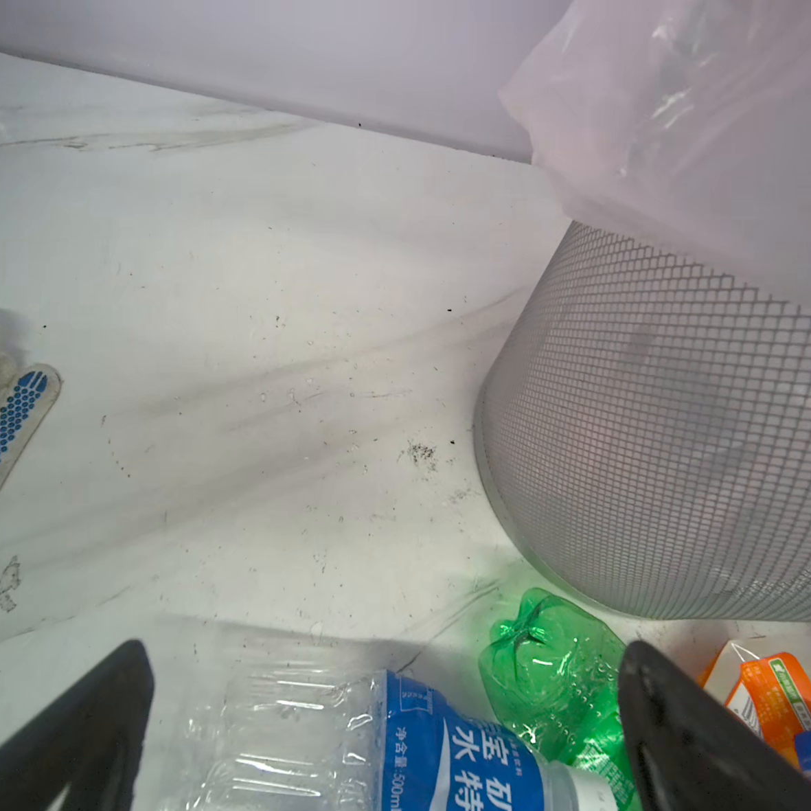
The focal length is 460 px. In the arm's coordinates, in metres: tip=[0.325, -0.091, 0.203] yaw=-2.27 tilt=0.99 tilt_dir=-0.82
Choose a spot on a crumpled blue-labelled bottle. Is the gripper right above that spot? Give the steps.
Crumpled blue-labelled bottle: at (448, 763)
Where the gripper would land: (323, 683)
Gap right in the image ~ 0.053 m
Gap up in the image ~ -0.030 m
Image right, in the arm's axes = (cos(yaw), sin(yaw)) = (cos(-2.27), sin(-2.27)) = (-0.644, -0.765)
Image up, in the arm's axes = (-sin(yaw), cos(yaw)) = (0.765, -0.644)
Move = gap right * image right + gap up * image up = 0.053 * (-0.644, -0.765) + (-0.030) * (0.765, -0.644) = (-0.057, -0.021) m
Goal = tip + move = (0.325, -0.091) + (-0.057, -0.021) = (0.268, -0.112) m
Length of the move = sqrt((-0.057)**2 + (-0.021)**2) = 0.061 m
Lined up (within 0.02 m)? 0.061 >= 0.02, so no
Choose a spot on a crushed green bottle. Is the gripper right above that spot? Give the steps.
Crushed green bottle: at (554, 678)
Where the gripper would land: (323, 683)
Gap right in the image ~ 0.117 m
Gap up in the image ~ 0.001 m
Image right, in the arm's axes = (cos(yaw), sin(yaw)) = (cos(-2.27), sin(-2.27)) = (-0.644, -0.765)
Image up, in the arm's axes = (-sin(yaw), cos(yaw)) = (0.765, -0.644)
Move = gap right * image right + gap up * image up = 0.117 * (-0.644, -0.765) + 0.001 * (0.765, -0.644) = (-0.075, -0.090) m
Goal = tip + move = (0.325, -0.091) + (-0.075, -0.090) = (0.250, -0.181) m
Length of the move = sqrt((-0.075)**2 + (-0.090)**2) = 0.117 m
Lined up (within 0.02 m)? 0.117 >= 0.02, so no
